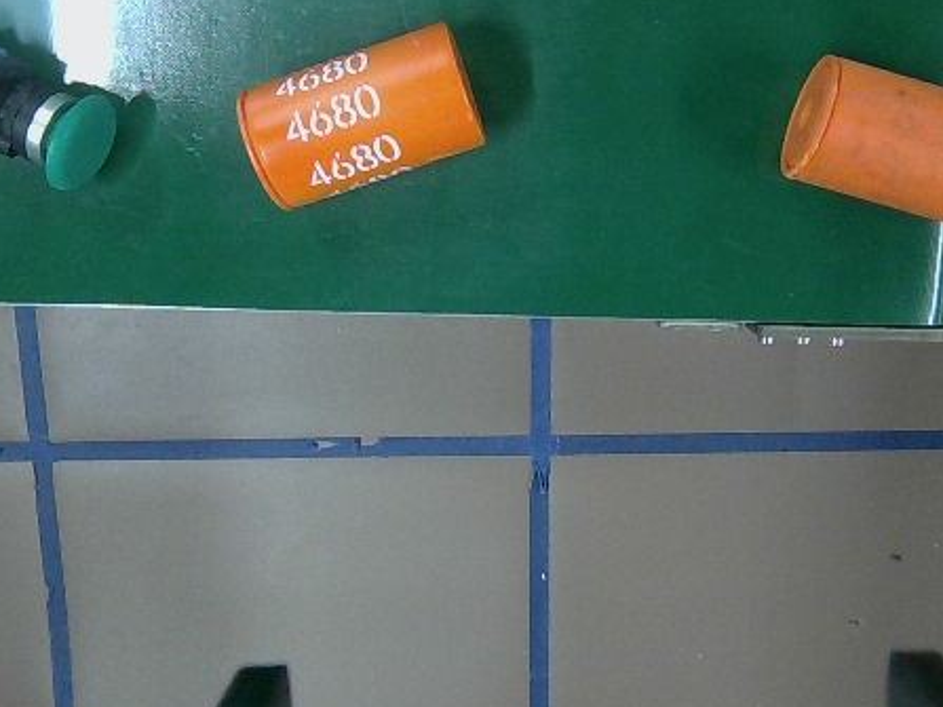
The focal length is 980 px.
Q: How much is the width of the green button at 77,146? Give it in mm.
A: 25 millimeters, roughly.
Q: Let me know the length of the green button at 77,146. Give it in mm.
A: 38 millimeters or so.
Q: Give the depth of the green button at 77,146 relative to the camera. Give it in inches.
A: Approximately 14.5 inches.
